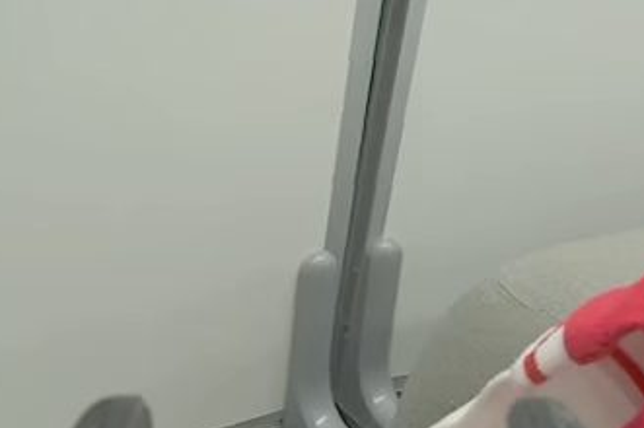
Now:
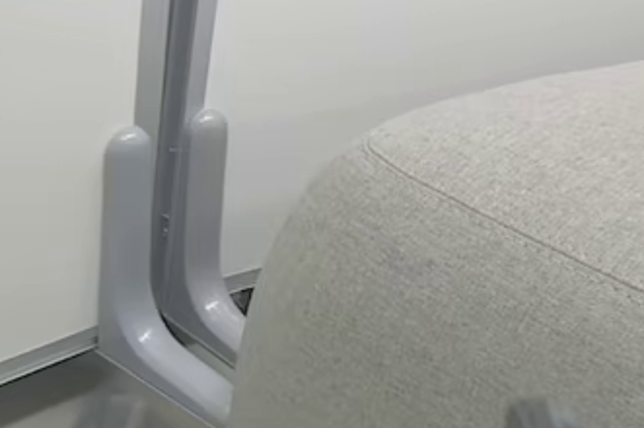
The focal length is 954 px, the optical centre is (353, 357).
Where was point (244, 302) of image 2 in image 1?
[398, 400]
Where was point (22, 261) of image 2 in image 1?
[230, 354]
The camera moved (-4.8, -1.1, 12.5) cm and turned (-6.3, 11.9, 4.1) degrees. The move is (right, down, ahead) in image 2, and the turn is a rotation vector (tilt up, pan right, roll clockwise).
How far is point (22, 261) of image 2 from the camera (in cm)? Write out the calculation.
Match in image 1: (230, 354)
Lens distortion: small
With the camera's turn undone = (230, 354) rotated by (6.3, -11.9, -4.1) degrees = (15, 262)
Disparity in x = 15 − 22 = -7 px, too small to triangulate
Depth ≈ 66.3 cm
